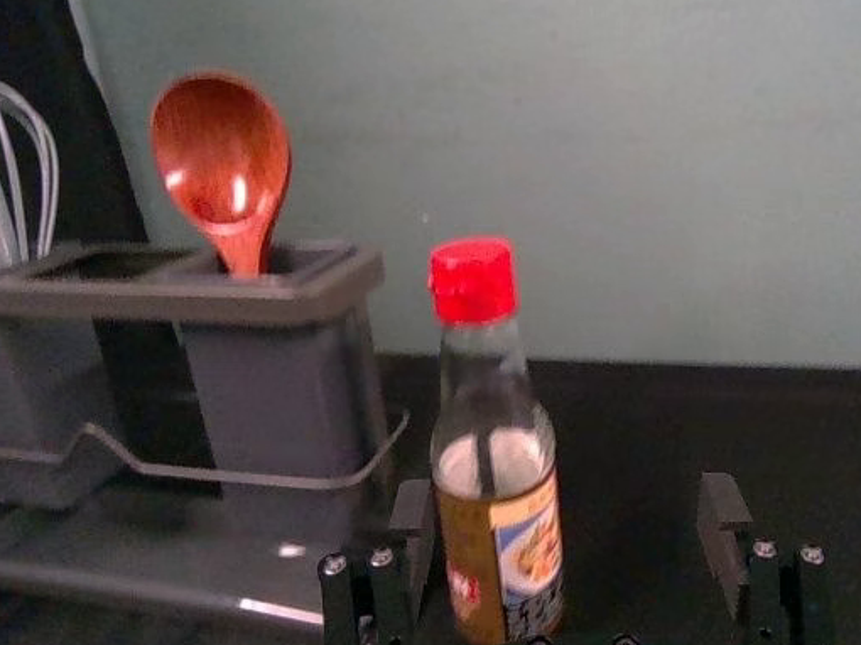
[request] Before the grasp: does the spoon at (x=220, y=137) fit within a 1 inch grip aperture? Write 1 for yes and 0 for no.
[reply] 0
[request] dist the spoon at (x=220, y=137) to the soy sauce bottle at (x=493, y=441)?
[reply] 17.3 centimetres
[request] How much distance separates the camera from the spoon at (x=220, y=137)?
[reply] 28.5 centimetres
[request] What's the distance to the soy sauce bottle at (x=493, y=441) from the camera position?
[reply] 24.7 centimetres
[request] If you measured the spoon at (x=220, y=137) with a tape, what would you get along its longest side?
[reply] 7.7 centimetres
